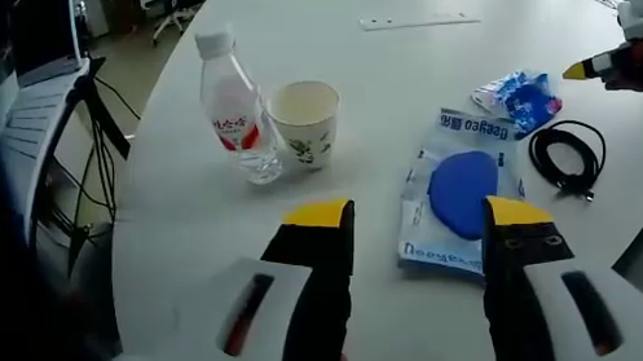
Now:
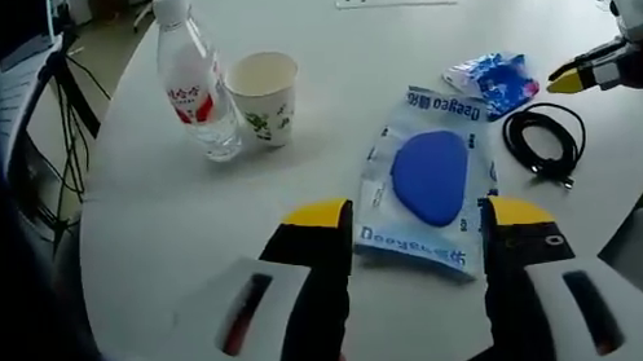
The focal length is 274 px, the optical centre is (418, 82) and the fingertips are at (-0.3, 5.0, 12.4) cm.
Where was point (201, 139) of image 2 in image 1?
[243, 164]
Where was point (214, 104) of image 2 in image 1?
[259, 133]
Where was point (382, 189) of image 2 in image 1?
[420, 208]
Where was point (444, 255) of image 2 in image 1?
[478, 265]
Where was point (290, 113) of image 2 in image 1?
[332, 139]
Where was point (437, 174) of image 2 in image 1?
[470, 191]
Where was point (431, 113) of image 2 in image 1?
[463, 134]
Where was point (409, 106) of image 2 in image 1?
[442, 128]
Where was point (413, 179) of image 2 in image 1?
[448, 197]
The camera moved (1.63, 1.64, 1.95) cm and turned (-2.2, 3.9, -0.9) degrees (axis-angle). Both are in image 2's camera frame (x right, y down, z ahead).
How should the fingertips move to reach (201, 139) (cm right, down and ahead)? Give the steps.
In image 1: (243, 164)
Lens distortion: too large to triangulate
Depth ≈ 19.2 cm
Right of the camera ≈ -20.3 cm
Down from the camera ≈ 5.3 cm
Offset = (right, down, depth) − fingertips = (-20.3, 5.3, 19.2) − (-0.3, 5.0, 12.4) = (-20.0, 0.3, 6.8) cm
Would the fingertips close on that exact spot? no
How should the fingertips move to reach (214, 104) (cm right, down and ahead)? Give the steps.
In image 1: (259, 133)
Lens distortion: too large to triangulate
Depth ≈ 18.3 cm
Right of the camera ≈ -17.2 cm
Down from the camera ≈ 1.8 cm
Offset = (right, down, depth) − fingertips = (-17.2, 1.8, 18.3) − (-0.3, 5.0, 12.4) = (-16.9, -3.2, 5.9) cm
Would the fingertips close on that exact spot? no
